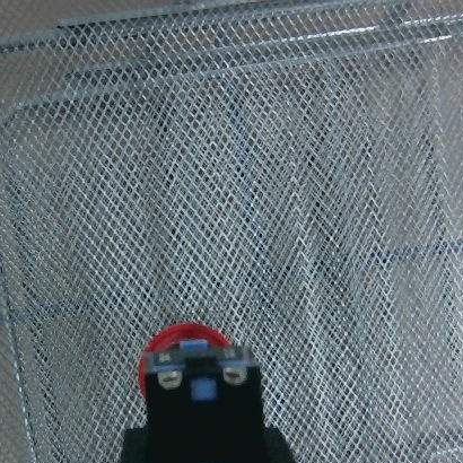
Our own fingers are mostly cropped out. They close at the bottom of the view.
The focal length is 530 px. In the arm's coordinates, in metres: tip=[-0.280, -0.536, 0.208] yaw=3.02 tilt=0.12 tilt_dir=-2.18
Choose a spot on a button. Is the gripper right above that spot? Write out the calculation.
Button: at (197, 395)
Where the gripper would land: (202, 460)
Offset right in the image ≈ -0.004 m
Offset up in the image ≈ 0.026 m
Image right, in the arm's axes = (cos(yaw), sin(yaw)) = (cos(3.02), sin(3.02)) = (-0.993, 0.121)
Image up, in the arm's axes = (-sin(yaw), cos(yaw)) = (-0.121, -0.993)
Move = offset right · image right + offset up · image up = -0.004 · (-0.993, 0.121) + 0.026 · (-0.121, -0.993) = (0.001, -0.026) m
Goal = tip + move = (-0.280, -0.536) + (0.001, -0.026) = (-0.279, -0.562) m
Length of the move = √(0.001² + (-0.026)²) = 0.026 m
Lined up (within 0.02 m)? 0.026 ≥ 0.02, so no
